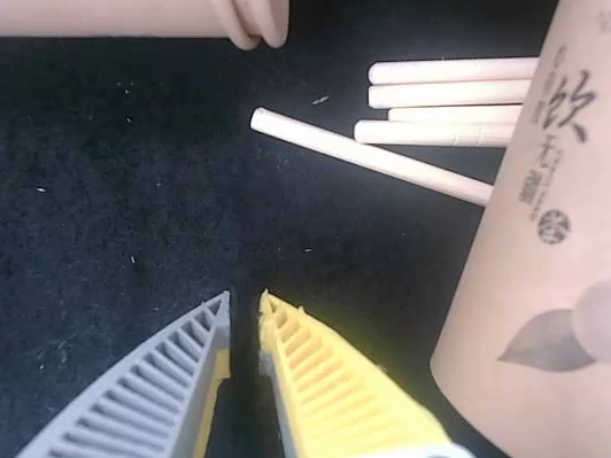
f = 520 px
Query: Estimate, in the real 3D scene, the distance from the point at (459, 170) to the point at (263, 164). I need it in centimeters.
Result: 5.3 centimeters
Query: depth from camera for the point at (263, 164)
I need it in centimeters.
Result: 14.5 centimeters
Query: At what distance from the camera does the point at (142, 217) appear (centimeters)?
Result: 14.6 centimeters
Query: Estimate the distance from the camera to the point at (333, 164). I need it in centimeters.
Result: 14.4 centimeters
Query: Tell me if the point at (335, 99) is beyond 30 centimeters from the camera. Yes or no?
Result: no
